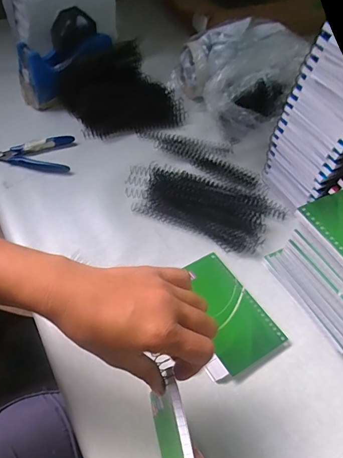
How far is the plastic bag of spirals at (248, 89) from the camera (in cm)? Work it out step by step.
Edge pixels: (279, 23), (225, 140)
Physical span ≈ 19.9 cm
Span in pixels = sqrt((279 - 225)^2 + (140 - 23)^2) = 129 px
Focal length ≈ 360 px
Depth = focal length * physical span / span in pixels = 360 * 19.9 / 129 = 55.5 cm
